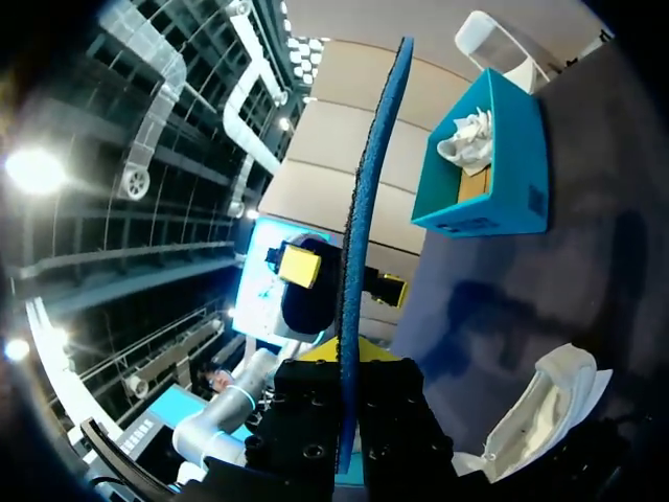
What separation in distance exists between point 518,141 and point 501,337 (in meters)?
0.335

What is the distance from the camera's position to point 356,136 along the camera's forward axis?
6.798 feet

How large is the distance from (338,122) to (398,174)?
0.860m

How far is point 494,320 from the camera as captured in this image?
338 millimetres

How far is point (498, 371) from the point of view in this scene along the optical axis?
27.8 centimetres

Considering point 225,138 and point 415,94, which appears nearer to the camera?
point 415,94

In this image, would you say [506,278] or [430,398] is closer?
[506,278]

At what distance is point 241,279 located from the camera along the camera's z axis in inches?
67.73

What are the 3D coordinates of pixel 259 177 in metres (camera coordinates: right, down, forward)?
(-2.678, -2.382, 5.887)

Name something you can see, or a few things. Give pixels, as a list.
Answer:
- insole [365, 208]

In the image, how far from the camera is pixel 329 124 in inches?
80.44

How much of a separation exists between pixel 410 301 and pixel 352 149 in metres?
1.820

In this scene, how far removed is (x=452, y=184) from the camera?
23.67 inches

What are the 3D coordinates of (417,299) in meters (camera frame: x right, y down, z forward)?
(0.243, 0.152, 0.752)

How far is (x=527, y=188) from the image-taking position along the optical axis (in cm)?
24.3

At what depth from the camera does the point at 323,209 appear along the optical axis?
1.936m

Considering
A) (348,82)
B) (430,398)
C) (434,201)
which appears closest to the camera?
(430,398)

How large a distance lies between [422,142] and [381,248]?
1.327 metres
